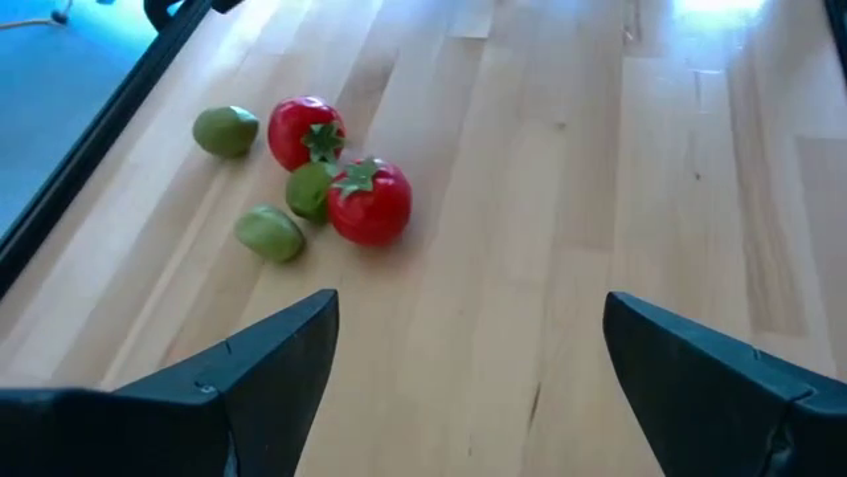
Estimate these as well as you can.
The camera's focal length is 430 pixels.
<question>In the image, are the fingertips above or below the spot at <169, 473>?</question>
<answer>above</answer>
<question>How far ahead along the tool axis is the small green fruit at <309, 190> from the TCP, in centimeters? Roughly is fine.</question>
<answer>25 cm</answer>
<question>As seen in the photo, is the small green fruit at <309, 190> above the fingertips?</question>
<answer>yes</answer>
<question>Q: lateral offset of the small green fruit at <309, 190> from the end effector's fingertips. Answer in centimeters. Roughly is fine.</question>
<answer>left: 11 cm</answer>
